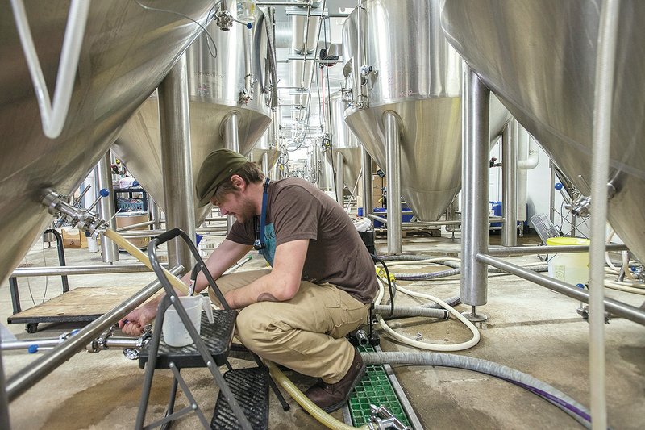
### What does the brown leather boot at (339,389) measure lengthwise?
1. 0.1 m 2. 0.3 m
2

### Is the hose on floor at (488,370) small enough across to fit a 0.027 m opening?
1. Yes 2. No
2

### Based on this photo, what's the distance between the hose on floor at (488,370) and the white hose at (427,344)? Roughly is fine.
0.4 m

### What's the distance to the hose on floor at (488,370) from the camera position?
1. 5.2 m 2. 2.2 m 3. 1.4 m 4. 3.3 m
2

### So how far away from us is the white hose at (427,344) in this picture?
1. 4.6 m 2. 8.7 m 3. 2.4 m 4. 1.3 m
3

